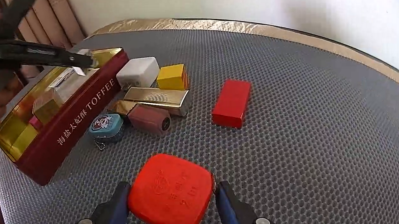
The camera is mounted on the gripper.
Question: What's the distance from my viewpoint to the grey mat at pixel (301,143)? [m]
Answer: 0.161 m

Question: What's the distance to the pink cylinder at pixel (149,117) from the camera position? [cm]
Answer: 20.6 cm

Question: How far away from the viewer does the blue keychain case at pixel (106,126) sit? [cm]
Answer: 21.1 cm

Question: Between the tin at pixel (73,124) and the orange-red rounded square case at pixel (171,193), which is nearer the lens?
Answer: the orange-red rounded square case

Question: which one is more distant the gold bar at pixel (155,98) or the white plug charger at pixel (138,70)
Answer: the white plug charger

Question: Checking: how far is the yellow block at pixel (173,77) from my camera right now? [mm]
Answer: 223 mm

